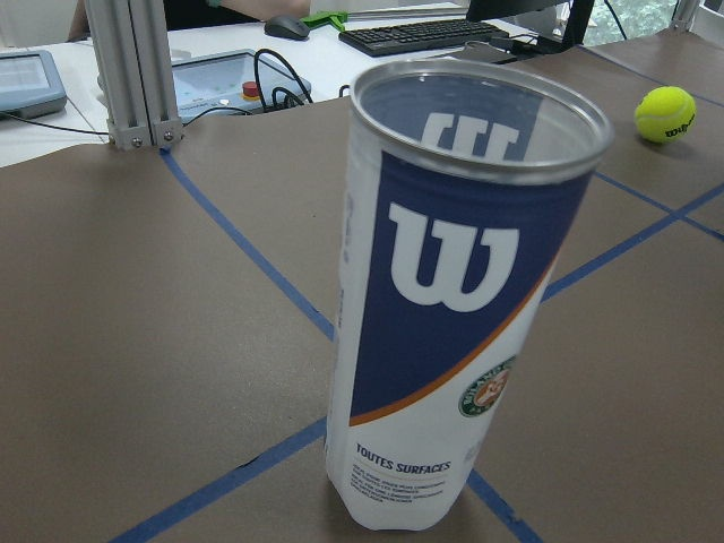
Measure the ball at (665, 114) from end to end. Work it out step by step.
Real size ≈ 6.4 cm
Opposite edges: (643, 100), (687, 129)
Size in pixels = √((687 - 643)² + (129 - 100)²) = 53 px
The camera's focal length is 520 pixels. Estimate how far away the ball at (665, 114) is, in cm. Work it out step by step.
Distance from the camera = focal length · real size / size in pixels = 520 · 6.4 / 53 = 62.8 cm
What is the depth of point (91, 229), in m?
0.434
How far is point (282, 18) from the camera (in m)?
1.206
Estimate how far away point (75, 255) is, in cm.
40.8
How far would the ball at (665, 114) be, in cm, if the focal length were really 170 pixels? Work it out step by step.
Distance from the camera = focal length · real size / size in pixels = 170 · 6.4 / 53 = 20.5 cm
